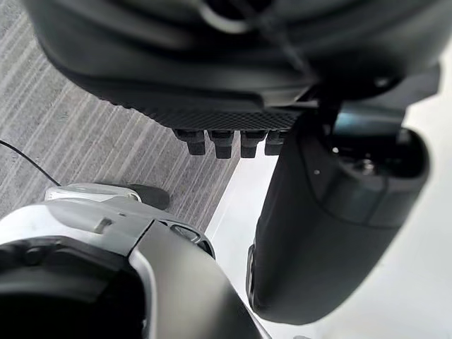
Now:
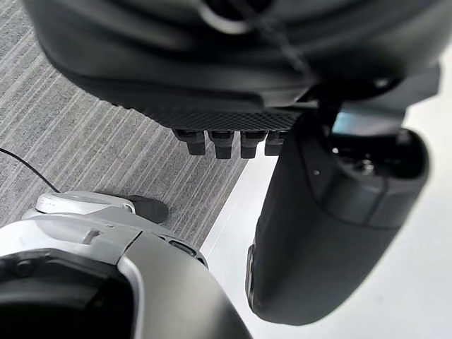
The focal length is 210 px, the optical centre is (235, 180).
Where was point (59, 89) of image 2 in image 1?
[49, 81]
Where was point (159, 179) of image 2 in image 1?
[157, 167]
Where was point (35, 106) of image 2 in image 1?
[27, 101]
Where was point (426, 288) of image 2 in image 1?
[427, 249]
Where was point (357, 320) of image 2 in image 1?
hidden
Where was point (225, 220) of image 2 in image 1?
[227, 204]
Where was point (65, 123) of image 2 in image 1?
[58, 115]
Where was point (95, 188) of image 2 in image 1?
[95, 179]
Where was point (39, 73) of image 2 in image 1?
[28, 67]
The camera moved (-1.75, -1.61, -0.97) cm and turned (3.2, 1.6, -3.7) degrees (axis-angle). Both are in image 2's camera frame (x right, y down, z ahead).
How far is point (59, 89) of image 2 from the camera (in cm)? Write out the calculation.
Same point in image 1: (49, 81)
Lens distortion: small
Corrected for the turn = (49, 81) rotated by (-3.2, -1.6, 3.7) degrees = (50, 81)
Parallax in x = 50 - 59 = -9 px, too small to triangulate
Depth ~ 52.9 cm
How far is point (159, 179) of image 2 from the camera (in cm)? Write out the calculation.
Same point in image 1: (157, 167)
Lens distortion: small
Corrected for the turn = (157, 167) rotated by (-3.2, -1.6, 3.7) degrees = (151, 173)
Parallax in x = 151 - 159 = -8 px, too small to triangulate
Depth ~ 61.5 cm
